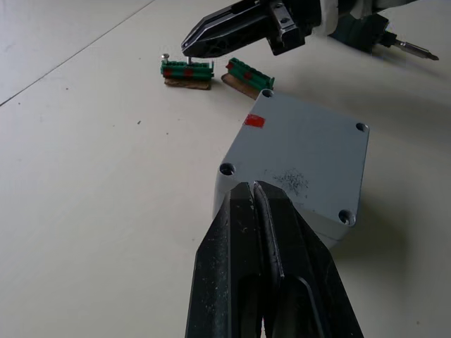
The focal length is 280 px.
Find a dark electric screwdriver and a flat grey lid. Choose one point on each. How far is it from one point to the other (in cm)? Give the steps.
Dark electric screwdriver: pixel (367, 34), depth ≈ 31.5 cm
Flat grey lid: pixel (304, 159), depth ≈ 15.5 cm
Gap across the image ≈ 19.1 cm
Depth gap = 31.5 - 15.5 = 16.0 cm
Total distance = √(gap across the image² + depth gap²) = √(19.1² + 16.0²) = 24.9 cm
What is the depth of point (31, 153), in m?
0.205
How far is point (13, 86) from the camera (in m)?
0.241
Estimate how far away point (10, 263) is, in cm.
16.1
